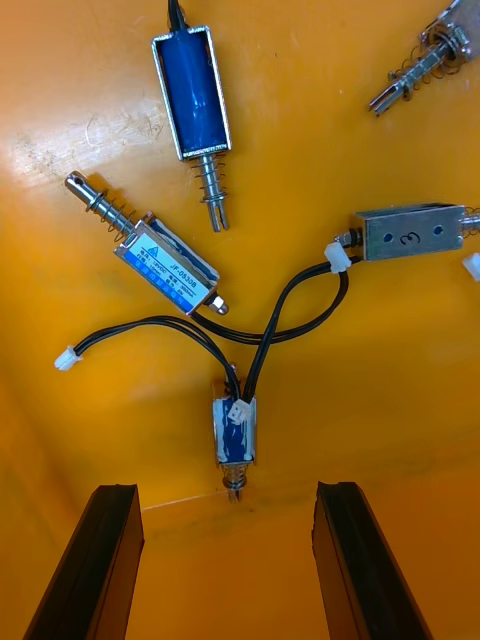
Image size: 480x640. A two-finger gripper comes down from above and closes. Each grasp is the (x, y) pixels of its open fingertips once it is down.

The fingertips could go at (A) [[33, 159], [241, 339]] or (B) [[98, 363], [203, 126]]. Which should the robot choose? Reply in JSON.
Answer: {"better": "A", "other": "blocked"}

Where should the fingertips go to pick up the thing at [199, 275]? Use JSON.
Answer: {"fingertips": [[118, 286], [194, 202]]}

